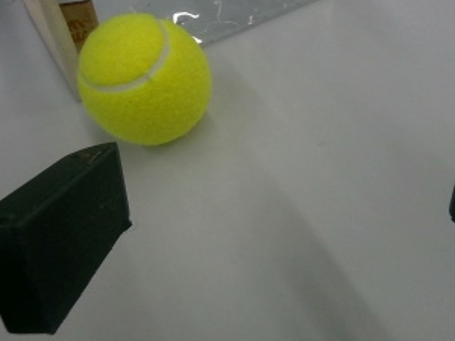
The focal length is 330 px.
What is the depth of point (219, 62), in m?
0.232
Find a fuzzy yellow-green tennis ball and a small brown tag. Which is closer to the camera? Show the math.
Fuzzy yellow-green tennis ball: pixel (143, 70), depth ~ 14.7 cm
Small brown tag: pixel (79, 11), depth ~ 18.0 cm
Compare the depths: 14.7 < 18.0
Closer: fuzzy yellow-green tennis ball
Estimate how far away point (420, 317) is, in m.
0.147
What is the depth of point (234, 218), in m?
0.172
